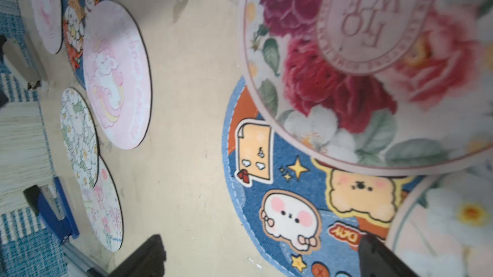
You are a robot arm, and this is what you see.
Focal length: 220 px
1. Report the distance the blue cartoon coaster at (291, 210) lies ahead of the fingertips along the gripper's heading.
6.1 centimeters from the fingertips.
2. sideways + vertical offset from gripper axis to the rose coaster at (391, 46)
Aligning the claw with the rose coaster at (391, 46) in the gripper's own frame takes 6.9 centimeters to the right and 7.2 centimeters up.
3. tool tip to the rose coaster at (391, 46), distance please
I estimate 11.7 centimeters.
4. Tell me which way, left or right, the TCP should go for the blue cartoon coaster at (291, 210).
Should be right.
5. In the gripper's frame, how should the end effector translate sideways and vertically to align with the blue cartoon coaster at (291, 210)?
Move the gripper 2.2 centimeters to the right and 4.1 centimeters down.
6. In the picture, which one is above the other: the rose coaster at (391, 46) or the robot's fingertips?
In the picture, the rose coaster at (391, 46) is above the robot's fingertips.
